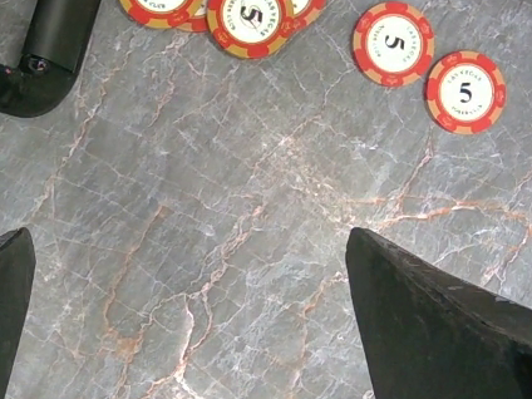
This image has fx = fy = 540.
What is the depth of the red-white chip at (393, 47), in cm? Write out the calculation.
Physical size: about 4.0 cm
Endpoints: (393, 1), (393, 87)
Apparent size = 87 - 1 = 86 px
Distance = focal length * physical size / apparent size = 540 * 4.0 / 86 = 25.1 cm
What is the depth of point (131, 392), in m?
0.251
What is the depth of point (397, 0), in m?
0.257
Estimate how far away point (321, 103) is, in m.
0.255
